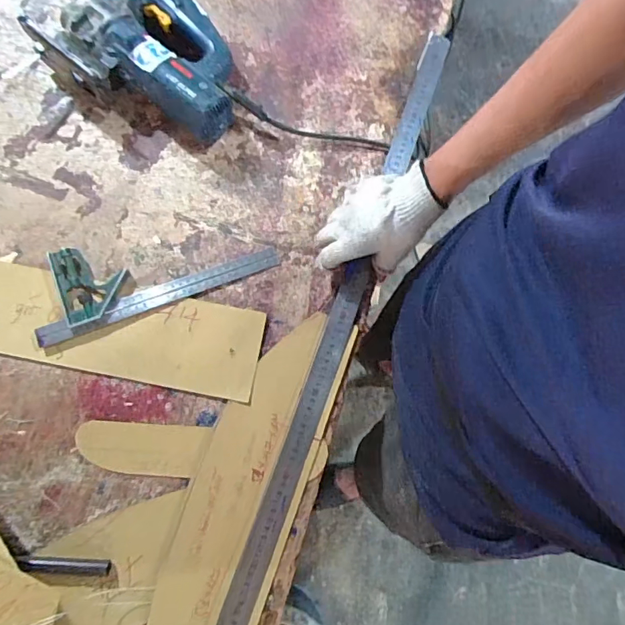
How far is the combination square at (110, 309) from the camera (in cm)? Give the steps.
Edges: (34, 332), (272, 247)
True span ~ 30.7 cm
Apparent span = sqrt((272 - 34)**2 + (332 - 247)**2) = 253 px
Focal length ~ 490 px
Depth = focal length * true span / apparent span = 490 * 30.7 / 253 = 59.5 cm
